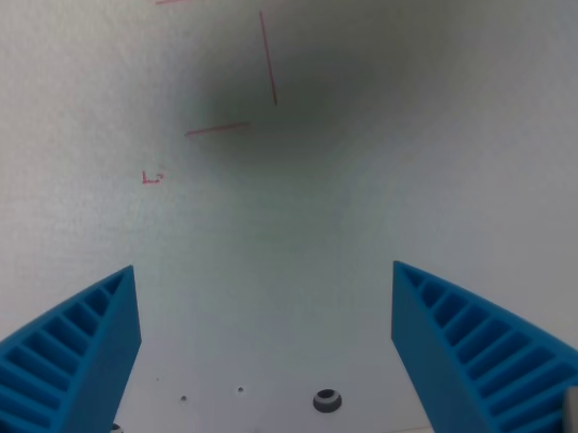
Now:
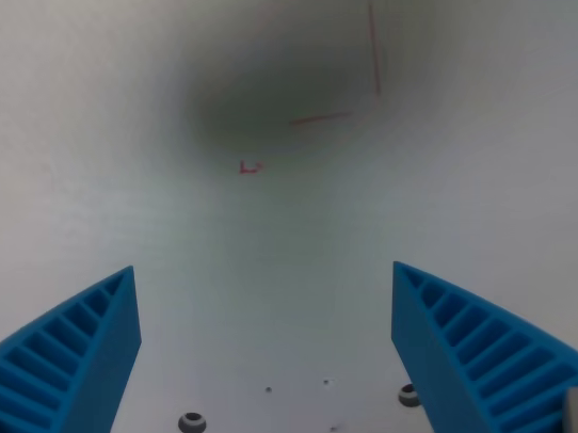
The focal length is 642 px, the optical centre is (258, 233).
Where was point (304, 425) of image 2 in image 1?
[222, 432]
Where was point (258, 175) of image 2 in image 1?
[156, 185]
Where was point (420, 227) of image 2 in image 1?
[322, 235]
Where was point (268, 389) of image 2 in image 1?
[183, 399]
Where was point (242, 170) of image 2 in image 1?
[140, 180]
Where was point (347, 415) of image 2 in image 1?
[264, 422]
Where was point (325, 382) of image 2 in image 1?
[240, 390]
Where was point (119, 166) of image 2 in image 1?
[15, 179]
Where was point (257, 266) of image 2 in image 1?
[162, 275]
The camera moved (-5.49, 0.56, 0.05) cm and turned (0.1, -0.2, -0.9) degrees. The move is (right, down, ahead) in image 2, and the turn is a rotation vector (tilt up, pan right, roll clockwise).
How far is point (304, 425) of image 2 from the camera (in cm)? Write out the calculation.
Match in image 1: (222, 432)
Lens distortion: small
With the camera's turn undone = (222, 432) rotated by (-0.1, 0.2, 0.9) degrees = (221, 433)
Parallax in x = 221 - 304 = -83 px
Pixels from centre = 221 - 258 = -37 px
Depth = (focal length * move right - pixels from centre * move ahead) / parallax = (642 * (-5.49) - (-37) * 0.05) / (-83) = (-3524.58 - (-1.85)) / (-83) = -3522.73 / (-83) = 42.4 cm
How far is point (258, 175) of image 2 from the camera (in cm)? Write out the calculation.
Match in image 1: (156, 185)
Lens distortion: small
With the camera's turn undone = (156, 185) rotated by (-0.1, 0.2, 0.9) degrees = (159, 185)
Parallax in x = 159 - 258 = -99 px
Pixels from centre = 159 - 258 = -99 px
Depth = (focal length * move right - pixels from centre * move ahead) / parallax = (642 * (-5.49) - (-99) * 0.05) / (-99) = (-3524.58 - (-4.95)) / (-99) = -3519.63 / (-99) = 35.6 cm
